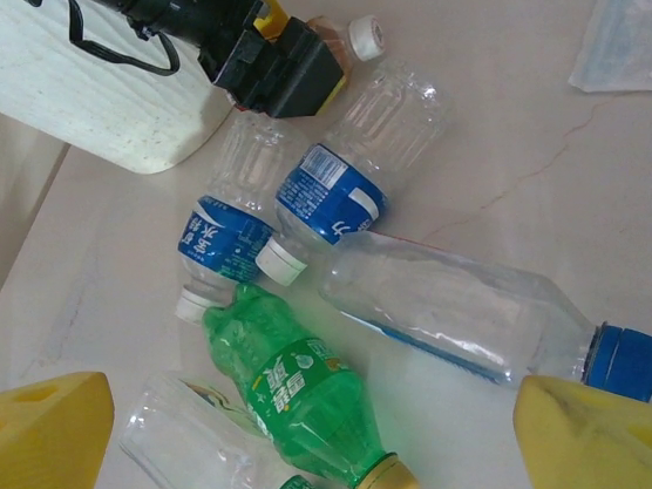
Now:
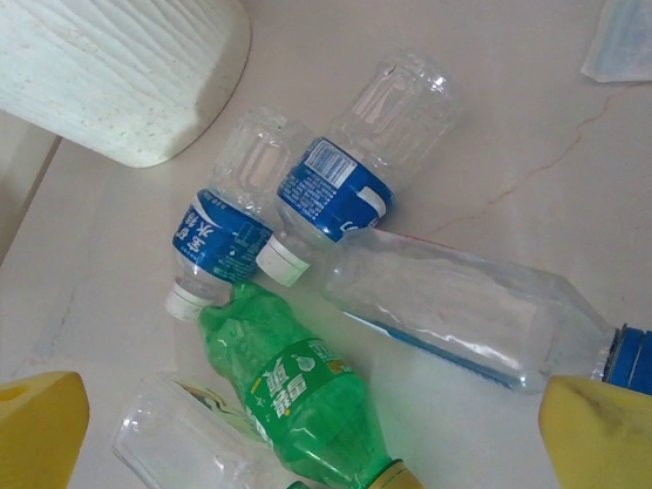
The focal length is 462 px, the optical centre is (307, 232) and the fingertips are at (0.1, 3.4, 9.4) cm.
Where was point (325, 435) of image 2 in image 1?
[323, 431]
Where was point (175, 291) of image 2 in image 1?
[180, 293]
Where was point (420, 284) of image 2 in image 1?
[413, 284]
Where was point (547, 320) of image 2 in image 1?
[531, 319]
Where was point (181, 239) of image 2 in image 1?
[186, 244]
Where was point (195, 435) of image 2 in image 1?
[199, 431]
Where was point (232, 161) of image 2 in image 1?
[230, 164]
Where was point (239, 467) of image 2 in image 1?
[241, 460]
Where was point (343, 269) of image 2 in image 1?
[339, 270]
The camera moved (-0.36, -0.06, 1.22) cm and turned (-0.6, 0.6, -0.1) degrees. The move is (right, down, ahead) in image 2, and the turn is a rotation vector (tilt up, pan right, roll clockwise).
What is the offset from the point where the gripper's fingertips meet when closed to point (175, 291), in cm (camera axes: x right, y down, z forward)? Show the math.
In image 1: (180, 293)
Lens distortion: small
Corrected for the turn = (180, 293) rotated by (0.6, -0.6, 0.1) degrees = (175, 288)
Shift in y = 288 - 291 = -3 px, too small to triangulate
Depth by eye ~ 33.2 cm
Right of the camera = (x - centre x) * depth / focal length = (175 - 307) * 33.2 / 462 = -9.5 cm
Down from the camera = (y - centre y) * depth / focal length = (291 - 232) * 33.2 / 462 = 4.2 cm
From the fingertips = (right, down, depth) - fingertips = (-9.5, 4.2, 33.2) - (0.1, 3.4, 9.4) = (-9.6, 0.8, 23.8) cm
Would closing now pinch that exact spot? no
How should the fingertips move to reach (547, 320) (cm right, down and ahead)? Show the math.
In image 1: (531, 319)
Lens distortion: small
Corrected for the turn = (531, 319) rotated by (0.6, -0.6, 0.1) degrees = (524, 314)
Shift in x = 524 - 547 = -23 px
Pixels from centre = 524 - 307 = 217 px
Depth = (focal length * move right - pixels from centre * move ahead) / shift = (462 * (-0.36) - 217 * 1.22) / (-23) = (-166.32 - 264.74) / (-23) = -431.06 / (-23) = 18.7 cm
Right of the camera = (x - centre x) * depth / focal length = (547 - 307) * 18.7 / 462 = 9.7 cm
Down from the camera = (y - centre y) * depth / focal length = (320 - 232) * 18.7 / 462 = 3.6 cm
From the fingertips = (right, down, depth) - fingertips = (9.7, 3.6, 18.7) - (0.1, 3.4, 9.4) = (9.6, 0.2, 9.3) cm
Would closing now pinch that exact spot? no
